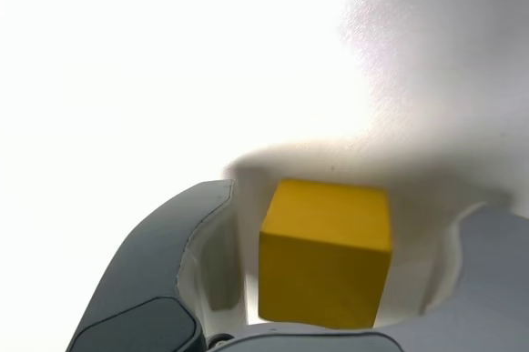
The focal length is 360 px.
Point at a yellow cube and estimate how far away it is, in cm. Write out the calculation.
Pixel: (325, 236)
Edge pixels: (259, 248), (390, 261)
Apparent span = √((390 − 259)² + (261 − 248)²) = 132 px
Physical span ≈ 3.9 cm
Distance from the camera = focal length × physical span / apparent span = 360 × 3.9 / 132 = 10.6 cm
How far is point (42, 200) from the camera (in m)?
0.194
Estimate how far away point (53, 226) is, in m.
0.204
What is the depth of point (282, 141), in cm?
13.5
